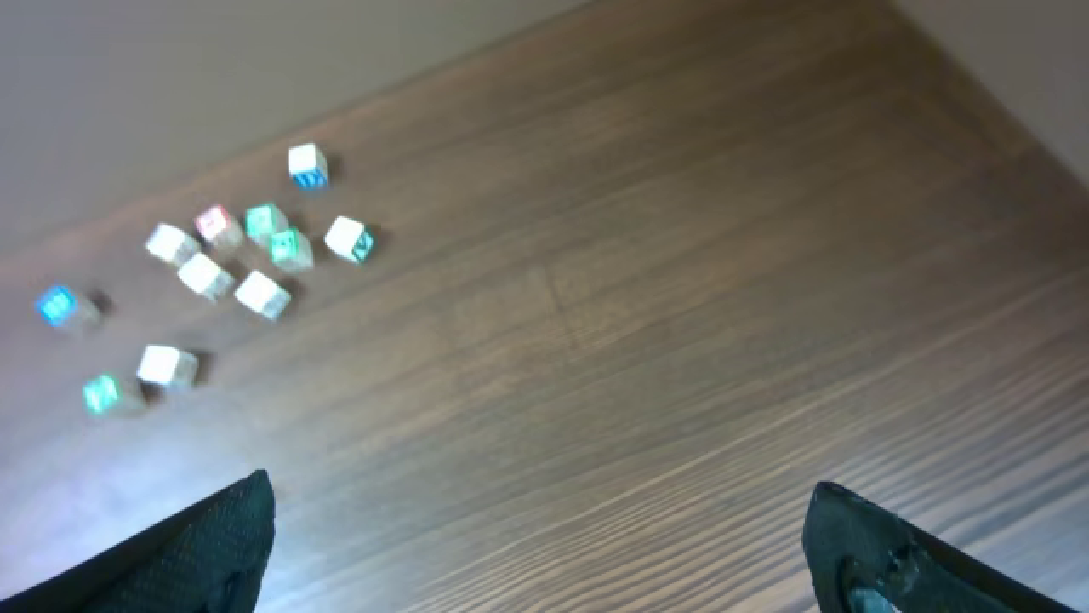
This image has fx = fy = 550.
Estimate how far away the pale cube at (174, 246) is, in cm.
53.8
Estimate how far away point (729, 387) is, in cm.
47.1
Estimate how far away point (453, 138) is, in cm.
59.8
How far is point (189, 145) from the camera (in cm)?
58.5
